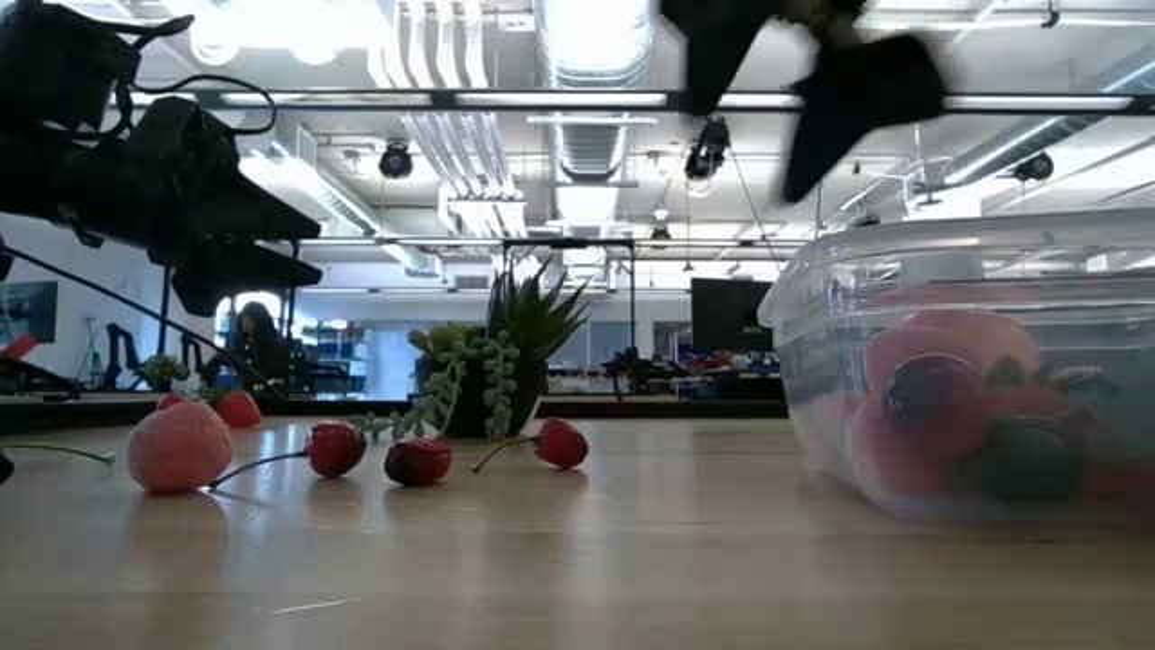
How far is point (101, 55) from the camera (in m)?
0.383
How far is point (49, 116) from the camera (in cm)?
37.9
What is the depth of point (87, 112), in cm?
38.9
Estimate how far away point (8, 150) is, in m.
0.356
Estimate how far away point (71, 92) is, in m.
0.373
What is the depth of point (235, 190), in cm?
38.4
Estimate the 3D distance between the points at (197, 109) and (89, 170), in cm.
9.3
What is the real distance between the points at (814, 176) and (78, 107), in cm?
45.0
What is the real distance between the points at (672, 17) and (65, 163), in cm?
37.5
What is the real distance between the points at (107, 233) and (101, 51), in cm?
11.8
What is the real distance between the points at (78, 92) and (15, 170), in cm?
6.2
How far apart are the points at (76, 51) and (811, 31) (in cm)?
43.7
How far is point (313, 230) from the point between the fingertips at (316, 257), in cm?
3.3
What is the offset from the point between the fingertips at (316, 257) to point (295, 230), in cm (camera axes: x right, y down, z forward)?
0.1, -1.4, -3.6
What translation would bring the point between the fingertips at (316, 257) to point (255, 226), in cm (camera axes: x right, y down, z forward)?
-1.7, -1.4, -5.1
